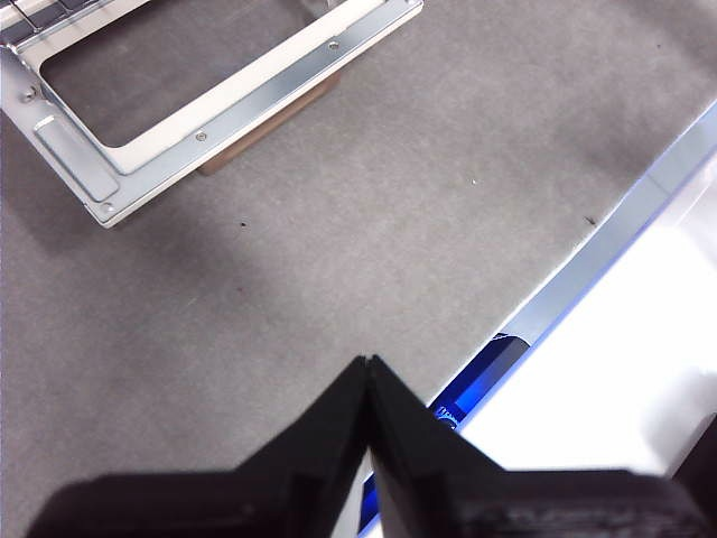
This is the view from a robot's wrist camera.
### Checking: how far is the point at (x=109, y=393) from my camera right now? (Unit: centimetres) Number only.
32.9

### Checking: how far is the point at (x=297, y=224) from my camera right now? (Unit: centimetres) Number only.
38.1

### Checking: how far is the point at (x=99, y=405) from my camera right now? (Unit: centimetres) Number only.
32.6

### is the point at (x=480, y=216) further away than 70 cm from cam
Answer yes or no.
no

